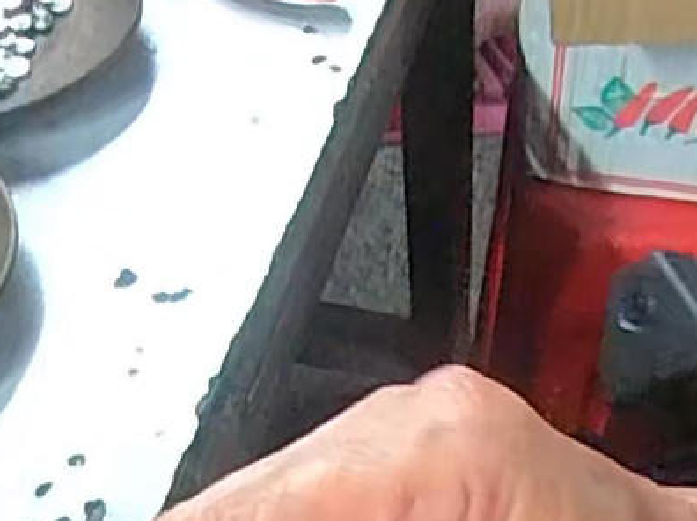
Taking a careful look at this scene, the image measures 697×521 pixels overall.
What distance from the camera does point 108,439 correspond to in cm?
27.2

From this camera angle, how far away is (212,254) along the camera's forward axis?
1.029ft

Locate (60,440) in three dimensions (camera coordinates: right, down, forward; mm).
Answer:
(-73, 46, 272)

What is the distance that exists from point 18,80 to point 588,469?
26.7 cm

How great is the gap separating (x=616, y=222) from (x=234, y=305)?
0.27m

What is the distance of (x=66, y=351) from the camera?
11.54 inches

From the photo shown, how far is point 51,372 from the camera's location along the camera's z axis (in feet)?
0.95

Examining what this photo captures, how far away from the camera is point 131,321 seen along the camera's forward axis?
29.9 centimetres

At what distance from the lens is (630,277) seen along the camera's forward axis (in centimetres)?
22.1

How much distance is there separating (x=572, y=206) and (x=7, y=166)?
0.27 metres

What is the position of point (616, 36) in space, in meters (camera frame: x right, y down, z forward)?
(0.101, -0.084, 0.393)

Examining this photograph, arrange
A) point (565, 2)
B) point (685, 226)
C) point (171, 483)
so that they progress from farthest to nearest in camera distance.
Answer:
point (685, 226)
point (565, 2)
point (171, 483)

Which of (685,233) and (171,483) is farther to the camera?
(685,233)

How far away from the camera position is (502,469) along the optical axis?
157mm

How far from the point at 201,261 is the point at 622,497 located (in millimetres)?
172

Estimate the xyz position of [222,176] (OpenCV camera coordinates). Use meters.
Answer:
(-0.040, -0.026, 0.339)

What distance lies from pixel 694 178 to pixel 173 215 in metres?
0.28

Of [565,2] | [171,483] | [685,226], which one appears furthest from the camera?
[685,226]

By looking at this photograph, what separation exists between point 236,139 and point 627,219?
0.24m

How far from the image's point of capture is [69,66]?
1.221ft

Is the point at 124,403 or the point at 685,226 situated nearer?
the point at 124,403

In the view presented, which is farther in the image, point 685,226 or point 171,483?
point 685,226

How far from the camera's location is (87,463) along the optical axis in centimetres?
26.7
